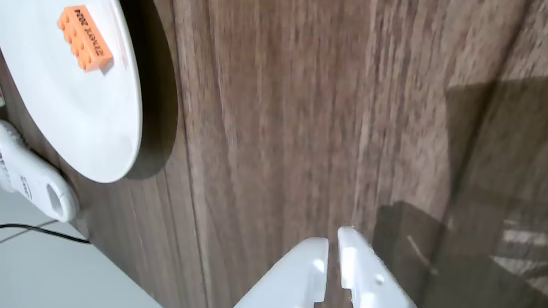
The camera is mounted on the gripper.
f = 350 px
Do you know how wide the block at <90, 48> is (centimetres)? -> It's about 2 centimetres across.
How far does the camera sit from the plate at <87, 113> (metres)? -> The camera is 0.25 metres from the plate at <87, 113>.
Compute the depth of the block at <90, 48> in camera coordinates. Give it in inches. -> I'd estimate 8 inches.
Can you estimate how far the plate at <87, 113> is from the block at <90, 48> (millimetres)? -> It comes to 74 millimetres.
